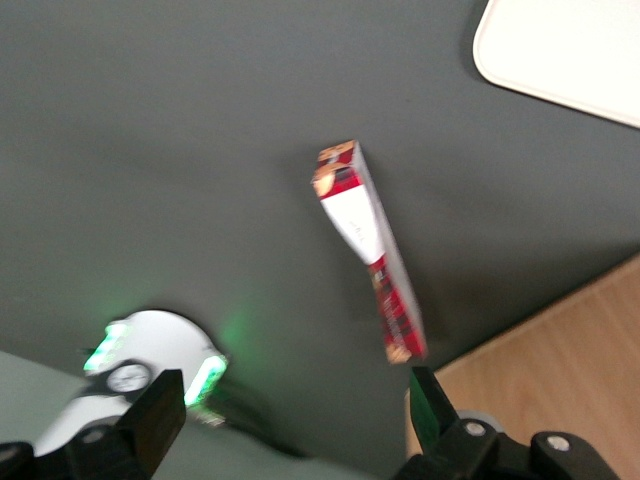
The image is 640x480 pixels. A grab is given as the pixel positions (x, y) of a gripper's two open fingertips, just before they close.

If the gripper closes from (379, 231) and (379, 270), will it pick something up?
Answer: No

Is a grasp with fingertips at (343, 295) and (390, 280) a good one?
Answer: No

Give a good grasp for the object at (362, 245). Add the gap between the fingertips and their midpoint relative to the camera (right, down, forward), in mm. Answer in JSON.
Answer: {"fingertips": [[365, 269], [402, 259]], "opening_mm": 40, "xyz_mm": [63, 20, 399]}

